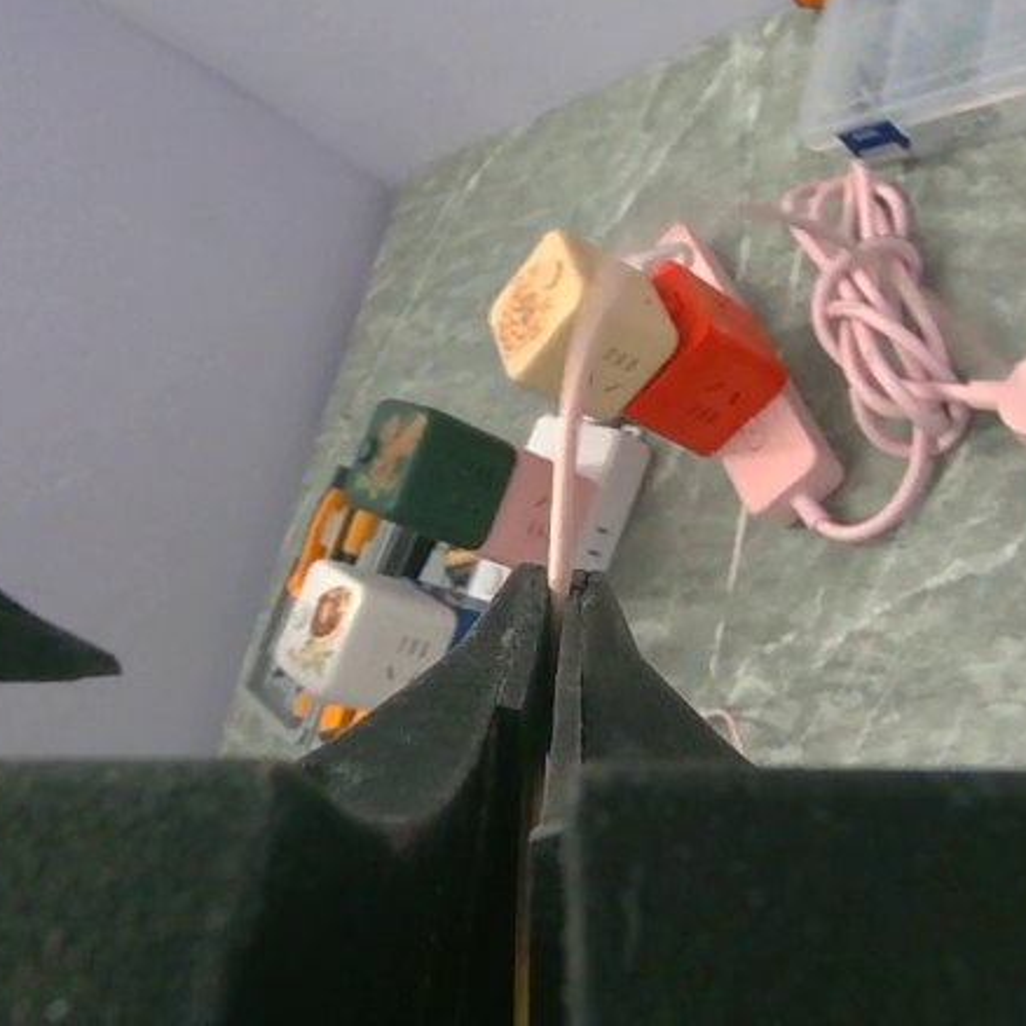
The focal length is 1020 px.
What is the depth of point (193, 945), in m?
0.030
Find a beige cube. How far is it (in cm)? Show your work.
Position in the image: (530, 317)
Endpoints: (508, 281), (650, 376)
Span in pixels = √((650 − 508)² + (376 − 281)²) = 171 px
Actual span ≈ 7.6 cm
Distance from the camera = focal length × actual span ÷ span in pixels = 1020 × 7.6 ÷ 171 = 45.3 cm
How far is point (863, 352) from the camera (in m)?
0.425
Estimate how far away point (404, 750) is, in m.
0.079
